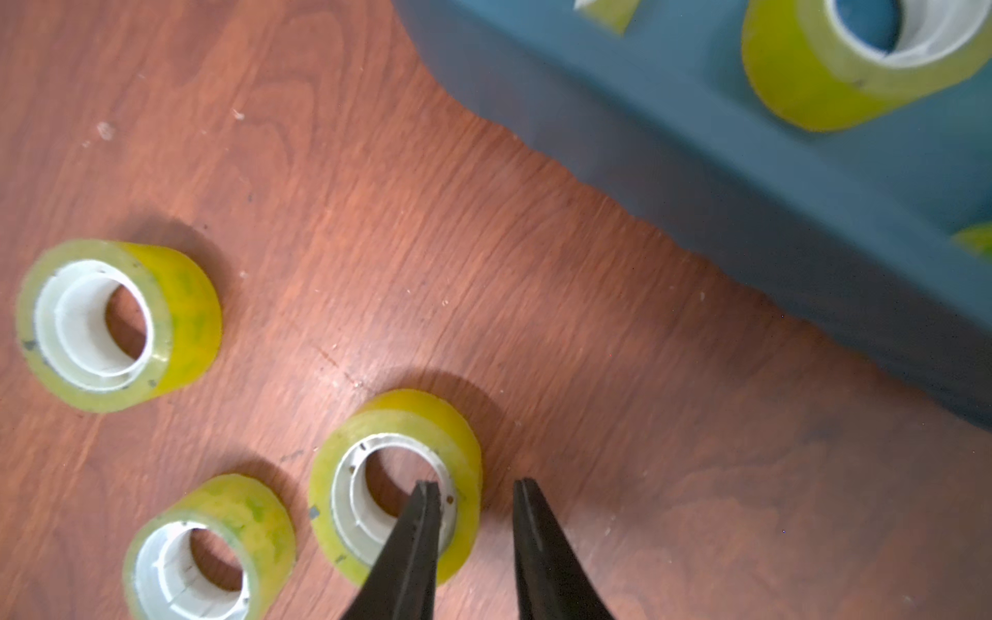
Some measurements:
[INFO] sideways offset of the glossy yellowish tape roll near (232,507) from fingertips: left by 76 mm
